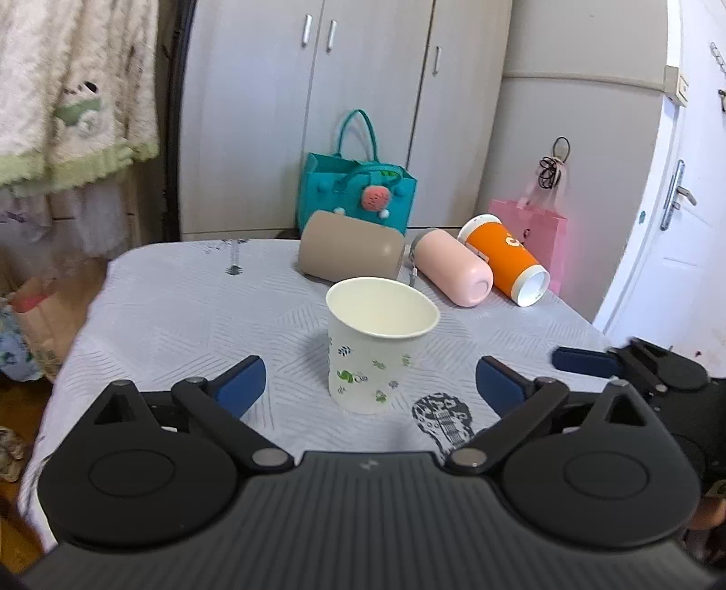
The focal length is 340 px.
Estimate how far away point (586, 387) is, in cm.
28.1
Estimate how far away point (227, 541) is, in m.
0.037
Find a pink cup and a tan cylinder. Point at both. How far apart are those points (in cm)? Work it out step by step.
Pink cup: pixel (454, 269), depth ≈ 37.6 cm
Tan cylinder: pixel (339, 246), depth ≈ 35.1 cm
Gap across the image ≈ 13.1 cm
Depth gap = 37.6 - 35.1 = 2.5 cm
Straight-line distance = √(gap across the image² + depth gap²) = √(13.1² + 2.5²) = 13.3 cm
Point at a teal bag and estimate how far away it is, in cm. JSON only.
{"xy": [334, 183], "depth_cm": 78.5}
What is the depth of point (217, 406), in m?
0.078
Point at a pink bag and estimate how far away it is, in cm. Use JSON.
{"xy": [540, 228], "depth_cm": 90.1}
